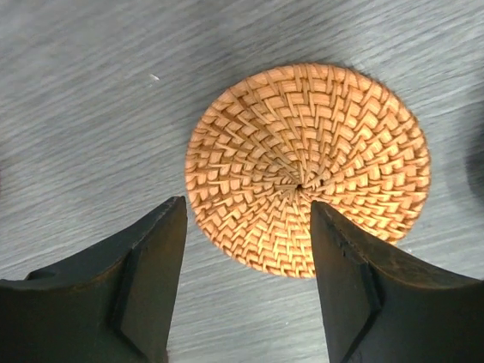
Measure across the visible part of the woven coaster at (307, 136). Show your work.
Actual size ≈ 10.5 cm
Edges: (194, 212), (415, 120)
Size in pixels = √((415 − 194)² + (212 − 120)²) = 239 px
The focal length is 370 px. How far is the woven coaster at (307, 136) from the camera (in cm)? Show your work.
Distance from the camera = focal length × actual size / size in pixels = 370 × 10.5 / 239 = 16.3 cm
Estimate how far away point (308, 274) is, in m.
0.189
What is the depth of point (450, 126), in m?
0.151
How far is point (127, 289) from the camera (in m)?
0.080
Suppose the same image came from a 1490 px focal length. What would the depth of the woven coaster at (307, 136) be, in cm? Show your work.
Distance from the camera = focal length × actual size / size in pixels = 1490 × 10.5 / 239 = 65.5 cm
